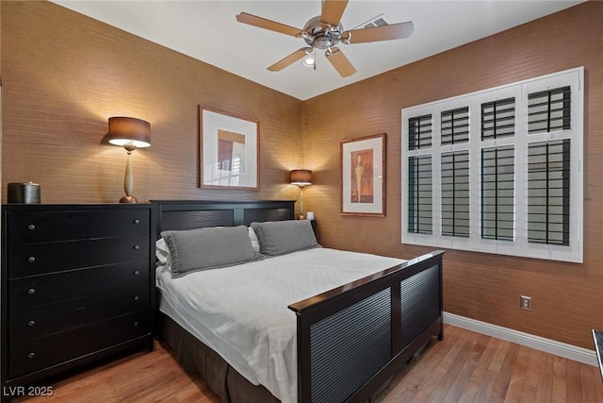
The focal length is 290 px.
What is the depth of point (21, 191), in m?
1.980
